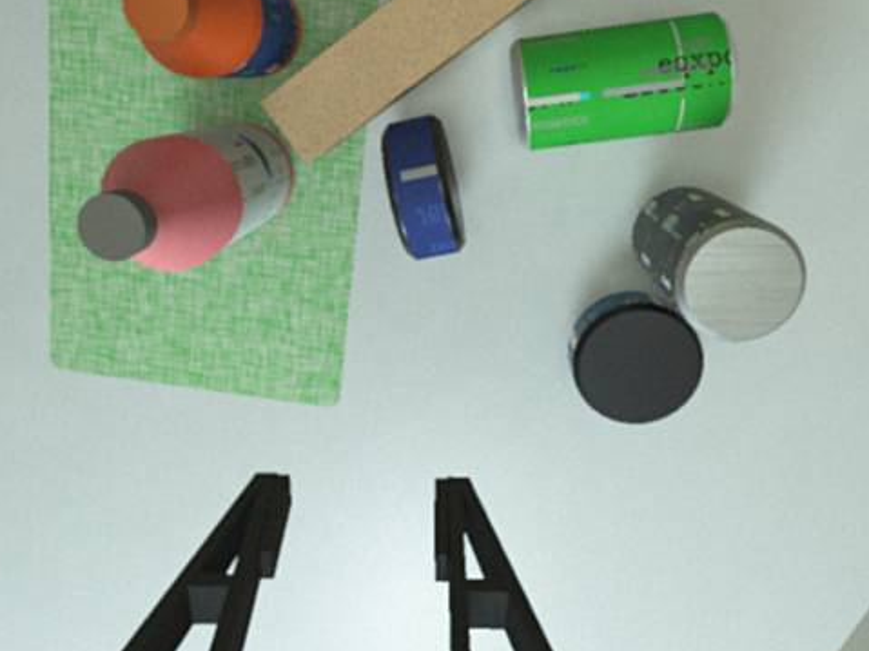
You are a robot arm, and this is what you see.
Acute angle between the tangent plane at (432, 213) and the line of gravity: 77 degrees
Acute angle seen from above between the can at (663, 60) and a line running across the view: 7 degrees
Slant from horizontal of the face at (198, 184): 61 degrees
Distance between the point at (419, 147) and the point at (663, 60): 142 mm
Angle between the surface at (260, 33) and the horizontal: 89 degrees
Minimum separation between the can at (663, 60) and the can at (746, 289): 38 mm
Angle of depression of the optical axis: 71 degrees
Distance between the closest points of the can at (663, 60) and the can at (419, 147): 44 mm
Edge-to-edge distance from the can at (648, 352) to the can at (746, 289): 10 mm
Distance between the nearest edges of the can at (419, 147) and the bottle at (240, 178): 70 mm
